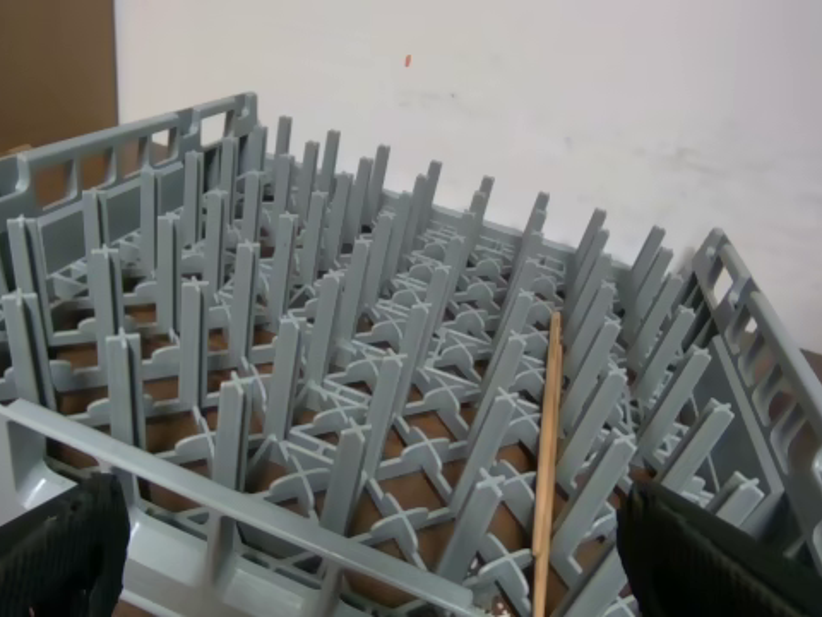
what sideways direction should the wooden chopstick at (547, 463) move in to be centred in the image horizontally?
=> left
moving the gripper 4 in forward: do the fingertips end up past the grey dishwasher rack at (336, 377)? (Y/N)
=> N.
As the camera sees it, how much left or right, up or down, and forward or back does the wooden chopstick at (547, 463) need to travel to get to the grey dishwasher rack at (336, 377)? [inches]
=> 4.9 left, 1.7 up and 1.7 forward
